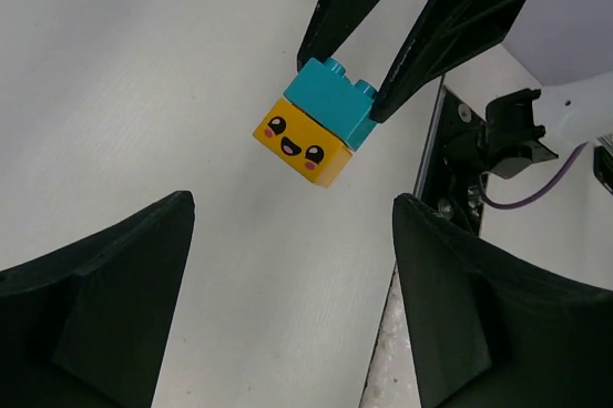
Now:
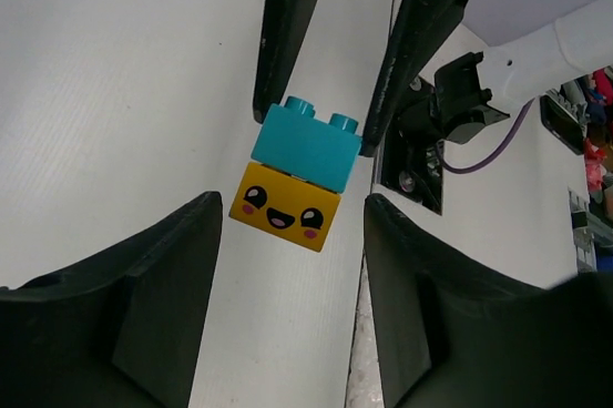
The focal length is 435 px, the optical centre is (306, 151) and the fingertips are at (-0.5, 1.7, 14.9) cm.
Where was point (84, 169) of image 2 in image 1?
[148, 147]
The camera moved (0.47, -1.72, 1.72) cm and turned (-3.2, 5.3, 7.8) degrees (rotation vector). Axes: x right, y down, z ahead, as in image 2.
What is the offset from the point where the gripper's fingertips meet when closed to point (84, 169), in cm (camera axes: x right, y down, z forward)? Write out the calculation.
Same point in image 1: (148, 147)
Lens distortion: small
With the camera's turn undone = (148, 147) rotated by (3.2, -5.3, -7.8) degrees = (100, 147)
Parallax in y = 147 - 169 = -22 px
Pixels from centre = 147 - 151 = -4 px
Depth = (focal length · move down - pixels from centre · move ahead) / parallax = (435 · (-1.72) - (-4) · 1.72) / (-22) = (-748.2 - (-6.88)) / (-22) = -741.32 / (-22) = 33.7 cm
Right of the camera = (x - centre x) · depth / focal length = (84 - 306) · 33.7 / 435 = -17.2 cm
Down from the camera = (y - centre y) · depth / focal length = (169 - 151) · 33.7 / 435 = 1.4 cm
Offset = (right, down, depth) - fingertips = (-17.2, 1.4, 33.7) - (-0.5, 1.7, 14.9) = (-16.7, -0.3, 18.8) cm
Between the fingers? no
